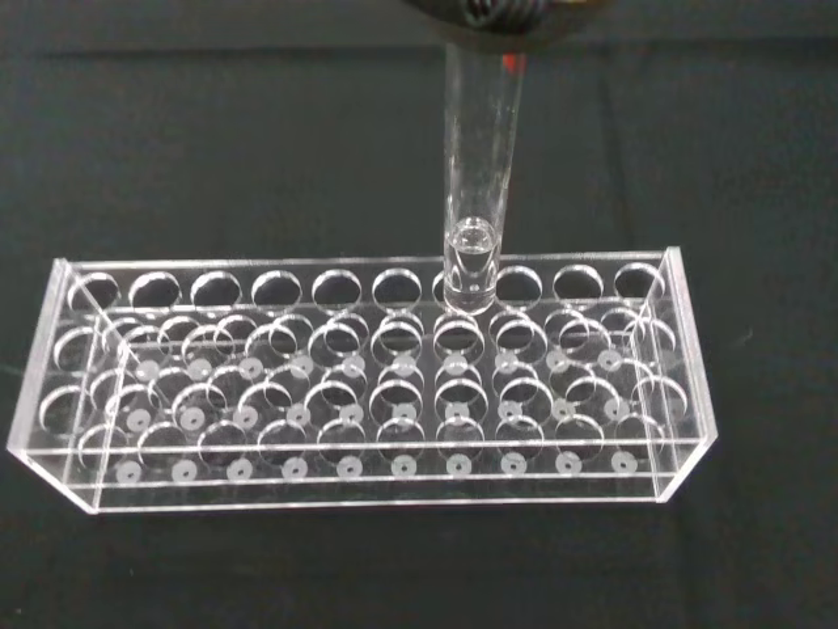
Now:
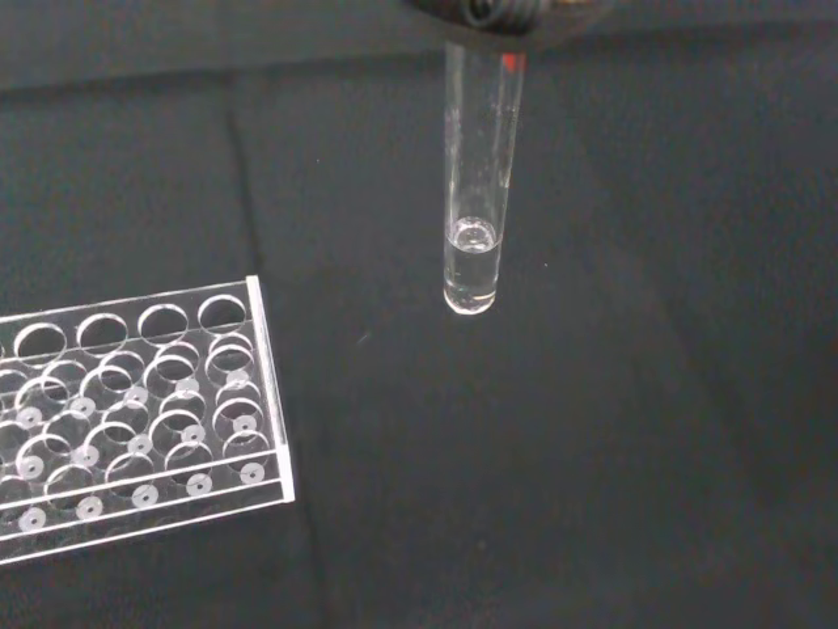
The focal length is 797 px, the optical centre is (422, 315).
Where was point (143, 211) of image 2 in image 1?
[515, 177]
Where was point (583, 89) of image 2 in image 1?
out of view
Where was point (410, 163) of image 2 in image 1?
[801, 154]
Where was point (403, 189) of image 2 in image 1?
[793, 182]
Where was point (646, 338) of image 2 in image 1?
out of view
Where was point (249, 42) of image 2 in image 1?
[627, 16]
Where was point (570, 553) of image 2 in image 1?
out of view
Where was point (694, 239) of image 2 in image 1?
out of view
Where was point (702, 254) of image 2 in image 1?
out of view
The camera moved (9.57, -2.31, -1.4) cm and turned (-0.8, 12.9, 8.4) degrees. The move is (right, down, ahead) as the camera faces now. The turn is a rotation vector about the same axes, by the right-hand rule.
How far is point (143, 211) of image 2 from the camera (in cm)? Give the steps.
Same point in image 1: (515, 177)
Lens distortion: small
Corrected for the turn = (515, 177) rotated by (0.8, -12.9, -8.4) degrees = (313, 166)
Disparity in x = 313 − 143 = 170 px
Pixels from centre = 313 − 422 = -109 px
Depth = (focal length × move right − pixels from centre × move ahead) ÷ disparity = (797 × 9.57 − (-109) × (-1.4)) ÷ 170 = (7627.29 − 152.6) ÷ 170 = 7474.69 ÷ 170 = 44.0 cm
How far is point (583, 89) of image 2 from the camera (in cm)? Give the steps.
Same point in image 1: out of view, so can't triangulate
Estimated depth ≈ 53.6 cm
